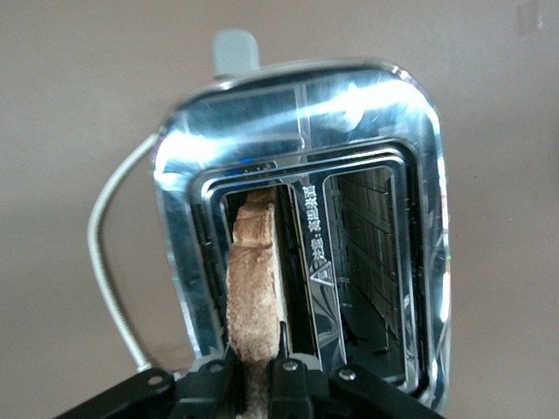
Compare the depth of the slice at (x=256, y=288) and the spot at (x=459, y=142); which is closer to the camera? the slice at (x=256, y=288)
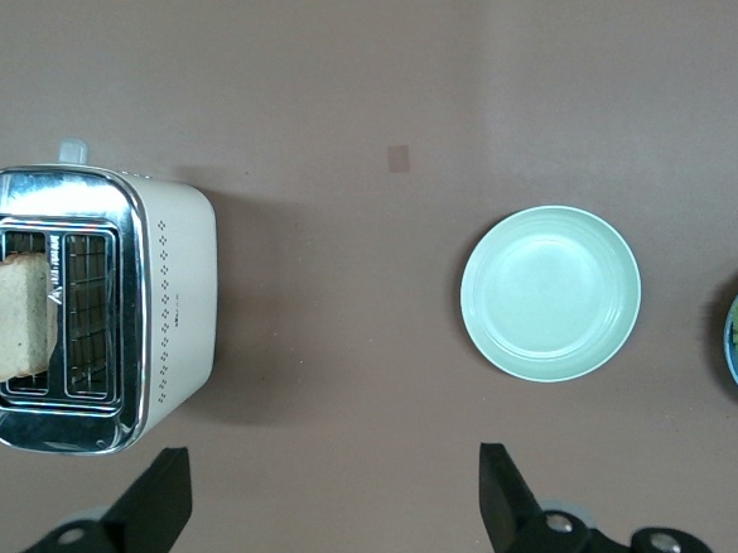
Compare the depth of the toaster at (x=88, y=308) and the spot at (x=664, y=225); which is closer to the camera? the toaster at (x=88, y=308)
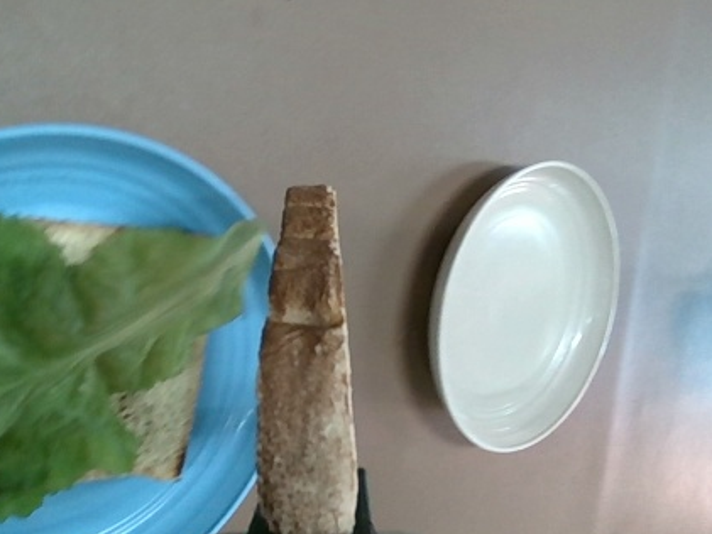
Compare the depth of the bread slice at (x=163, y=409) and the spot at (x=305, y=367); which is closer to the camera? the spot at (x=305, y=367)
